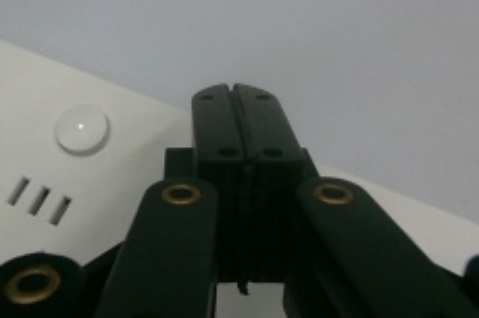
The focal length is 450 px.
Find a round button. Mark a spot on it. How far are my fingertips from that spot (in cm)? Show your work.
Where the fingertips would meet: at (220, 126), depth ≈ 10.8 cm
Round button: at (82, 125), depth ≈ 12.1 cm
Ahead = object depth − fingertip depth = 12.1 − 10.8 = 1.3 cm
Right of the fingertips ≈ -3.6 cm
Down from the fingertips ≈ -0.1 cm
Total distance = √(ahead² + right² + down²) = √(1.3² + (-3.6)² + (-0.1)²) = 3.8 cm
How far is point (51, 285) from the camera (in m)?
0.061
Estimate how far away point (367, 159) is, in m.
0.153
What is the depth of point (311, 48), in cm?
17.2
